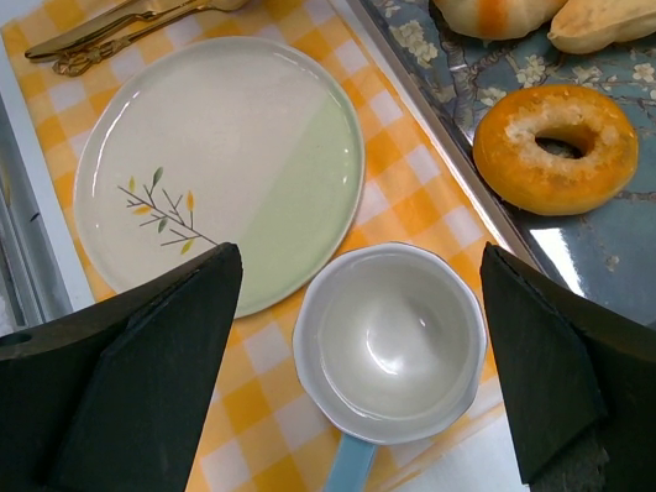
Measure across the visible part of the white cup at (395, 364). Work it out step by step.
Physical size: about 8.0 cm
Edge pixels: (366, 247), (414, 441)
Size in the image = sqrt((414 - 366)^2 + (441 - 247)^2) = 200 px
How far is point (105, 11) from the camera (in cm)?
39.8
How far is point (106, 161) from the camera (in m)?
0.354
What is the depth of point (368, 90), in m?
0.348
